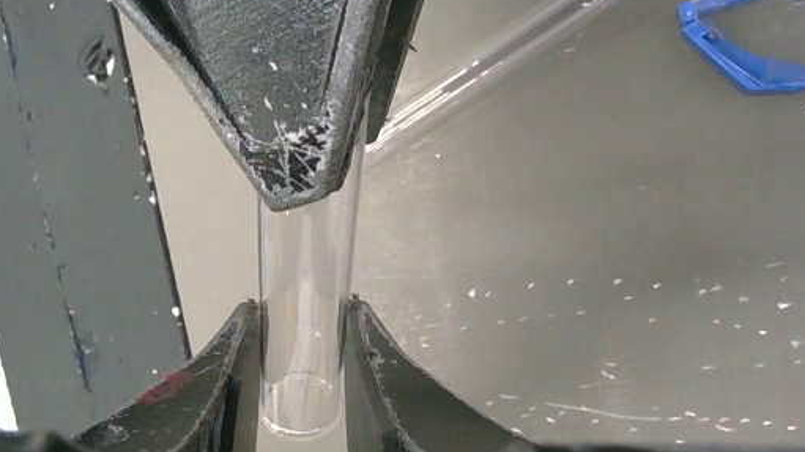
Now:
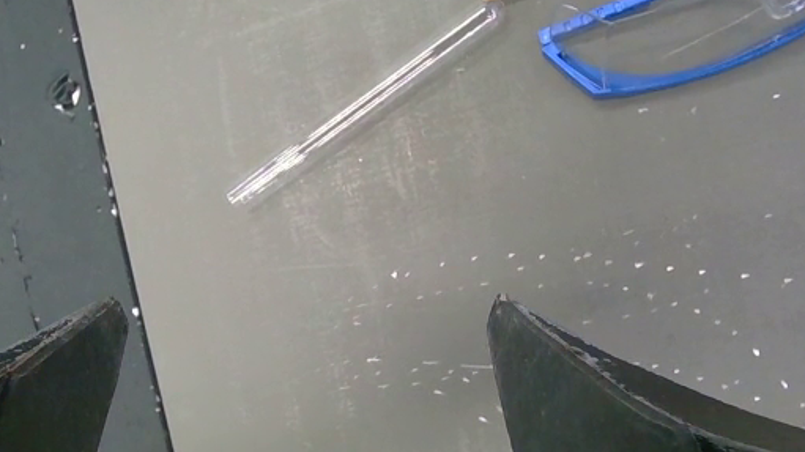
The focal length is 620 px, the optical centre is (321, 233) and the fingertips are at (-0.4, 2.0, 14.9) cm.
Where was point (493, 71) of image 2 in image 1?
[613, 54]
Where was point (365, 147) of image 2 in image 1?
[444, 140]
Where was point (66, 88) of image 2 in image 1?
[100, 57]
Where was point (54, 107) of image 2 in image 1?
[86, 78]
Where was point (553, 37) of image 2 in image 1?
[700, 13]
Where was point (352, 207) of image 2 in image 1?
[425, 211]
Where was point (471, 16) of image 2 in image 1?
out of view
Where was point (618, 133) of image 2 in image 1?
[775, 139]
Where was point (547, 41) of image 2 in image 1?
[690, 18]
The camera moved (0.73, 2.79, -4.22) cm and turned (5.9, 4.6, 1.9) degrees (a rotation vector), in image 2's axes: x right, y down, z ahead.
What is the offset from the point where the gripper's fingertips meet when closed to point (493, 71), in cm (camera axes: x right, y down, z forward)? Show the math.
Match in image 1: (613, 54)
Lens distortion: small
Without the rotation = (613, 54) rotated by (-5.9, -4.6, -1.9) degrees = (543, 118)
Shift in x = 543 − 493 = 50 px
Pixels from centre = 543 − 321 = 222 px
Depth = (focal length × move right − pixels from centre × move ahead) / shift = (620 × 0.73 − 222 × (-4.22)) / 50 = (452.6 − (-936.84)) / 50 = 1389.44 / 50 = 27.8 cm
Right of the camera = (x − centre x) × depth / focal length = (493 − 321) × 27.8 / 620 = 7.7 cm
Down from the camera = (y − centre y) × depth / focal length = (71 − 233) × 27.8 / 620 = -7.3 cm
From the fingertips = (right, down, depth) − fingertips = (7.7, -7.3, 27.8) − (-0.4, 2.0, 14.9) = (8.1, -9.3, 12.9) cm
Between the fingers? no
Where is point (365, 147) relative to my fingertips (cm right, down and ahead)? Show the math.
Match in image 1: (444, 140)
Lens distortion: small
Without the rotation = (444, 140) rotated by (-5.9, -4.6, -1.9) degrees = (390, 202)
Shift in y = 202 − 147 = 55 px
Pixels from centre = 202 − 233 = -31 px
Depth = (focal length × move down − pixels from centre × move ahead) / shift = (620 × 2.79 − (-31) × (-4.22)) / 55 = (1729.8 − 130.82) / 55 = 1598.98 / 55 = 29.1 cm
Right of the camera = (x − centre x) × depth / focal length = (365 − 321) × 29.1 / 620 = 2.1 cm
Down from the camera = (y − centre y) × depth / focal length = (147 − 233) × 29.1 / 620 = -4.0 cm
From the fingertips = (right, down, depth) − fingertips = (2.1, -4.0, 29.1) − (-0.4, 2.0, 14.9) = (2.5, -6.0, 14.2) cm
Between the fingers? no
